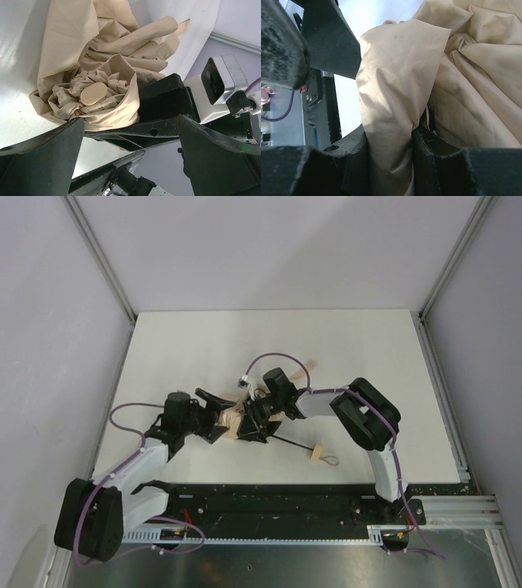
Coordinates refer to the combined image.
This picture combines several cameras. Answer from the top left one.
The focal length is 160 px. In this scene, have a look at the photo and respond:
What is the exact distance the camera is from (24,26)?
4.57 inches

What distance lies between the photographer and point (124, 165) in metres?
0.59

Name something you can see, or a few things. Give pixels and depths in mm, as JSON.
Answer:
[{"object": "tabletop", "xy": [16, 61], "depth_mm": 123}, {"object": "lavender-grey wall", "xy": [240, 20], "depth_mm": 671}]

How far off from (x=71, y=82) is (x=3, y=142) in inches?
3.41

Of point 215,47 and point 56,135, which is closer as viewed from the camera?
point 56,135

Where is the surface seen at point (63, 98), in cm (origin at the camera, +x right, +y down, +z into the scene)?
(-5.7, 0.1, 13.2)

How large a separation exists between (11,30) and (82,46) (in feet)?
0.16

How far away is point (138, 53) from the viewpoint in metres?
0.20

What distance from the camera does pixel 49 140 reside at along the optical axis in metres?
0.09

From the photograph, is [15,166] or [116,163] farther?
[116,163]

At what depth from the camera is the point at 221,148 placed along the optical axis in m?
0.07

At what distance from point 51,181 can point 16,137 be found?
9.5 centimetres

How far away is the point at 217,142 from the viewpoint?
8.1cm

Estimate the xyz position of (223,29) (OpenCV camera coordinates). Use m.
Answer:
(0.456, -0.334, 0.772)

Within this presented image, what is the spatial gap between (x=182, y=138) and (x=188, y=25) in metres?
0.39

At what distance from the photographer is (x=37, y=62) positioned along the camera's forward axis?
0.14 metres

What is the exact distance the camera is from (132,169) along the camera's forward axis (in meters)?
0.79

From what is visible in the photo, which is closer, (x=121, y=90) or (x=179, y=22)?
(x=121, y=90)
